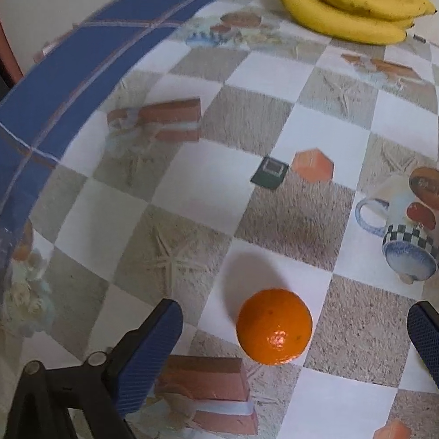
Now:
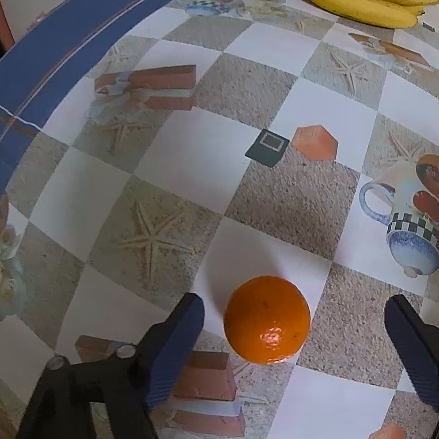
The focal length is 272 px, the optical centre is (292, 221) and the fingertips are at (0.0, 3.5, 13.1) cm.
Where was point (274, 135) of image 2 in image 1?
[275, 161]
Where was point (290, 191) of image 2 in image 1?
[291, 212]
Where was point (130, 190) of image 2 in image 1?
[148, 216]
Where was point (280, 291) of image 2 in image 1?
[283, 300]
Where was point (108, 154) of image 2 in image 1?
[125, 185]
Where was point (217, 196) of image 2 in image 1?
[227, 219]
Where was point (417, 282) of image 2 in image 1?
[413, 288]
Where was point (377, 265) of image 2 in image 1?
[375, 274]
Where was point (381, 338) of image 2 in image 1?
[381, 340]
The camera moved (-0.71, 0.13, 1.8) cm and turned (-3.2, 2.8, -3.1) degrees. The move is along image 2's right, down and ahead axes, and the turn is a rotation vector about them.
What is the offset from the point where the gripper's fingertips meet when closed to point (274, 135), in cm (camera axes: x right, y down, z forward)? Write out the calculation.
Same point in image 1: (275, 161)
Lens distortion: small
With the camera's turn undone = (275, 161) rotated by (3.2, -2.8, 3.1) degrees = (265, 143)
Parallax in x = 265 − 274 = -9 px, too small to triangulate
Estimated depth ≈ 16.8 cm
Right of the camera ≈ -1.1 cm
Down from the camera ≈ -5.6 cm
From the fingertips = (right, down, depth) − fingertips = (-1.1, -5.6, 16.8) − (0.0, 3.5, 13.1) = (-1.1, -9.1, 3.7) cm
Would closing now pinch that exact spot? no
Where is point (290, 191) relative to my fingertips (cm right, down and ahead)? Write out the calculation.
Same point in image 1: (291, 212)
Lens distortion: small
With the camera's turn undone = (291, 212) rotated by (3.2, -2.8, 3.1) degrees = (279, 196)
Parallax in x = 279 − 290 = -11 px
Pixels from centre = 279 − 292 = -13 px
Depth = (focal length × move right − pixels from centre × move ahead) / parallax = (272 × (-0.71) − (-13) × 1.8) / (-11) = (-193.12 − (-23.4)) / (-11) = -169.72 / (-11) = 15.4 cm
Right of the camera = (x − centre x) × depth / focal length = (290 − 292) × 15.4 / 272 = -0.1 cm
Down from the camera = (y − centre y) × depth / focal length = (191 − 221) × 15.4 / 272 = -1.7 cm
From the fingertips = (right, down, depth) − fingertips = (-0.1, -1.7, 15.4) − (0.0, 3.5, 13.1) = (-0.1, -5.2, 2.3) cm
Would closing now pinch that exact spot? no
